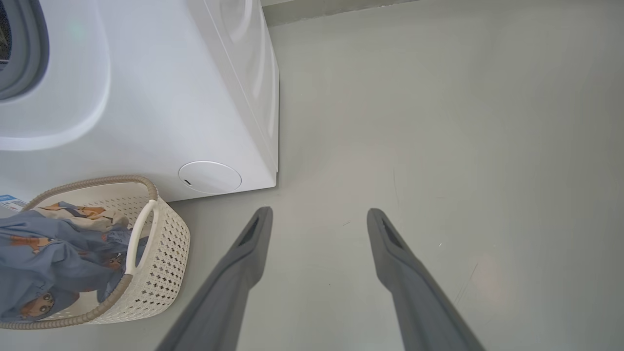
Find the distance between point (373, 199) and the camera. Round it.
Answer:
18 in
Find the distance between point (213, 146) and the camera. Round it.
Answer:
14 in
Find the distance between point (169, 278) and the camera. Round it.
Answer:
15 in
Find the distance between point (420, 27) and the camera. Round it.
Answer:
29 in
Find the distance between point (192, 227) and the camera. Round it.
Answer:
18 in
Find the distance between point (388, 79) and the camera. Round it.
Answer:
25 in
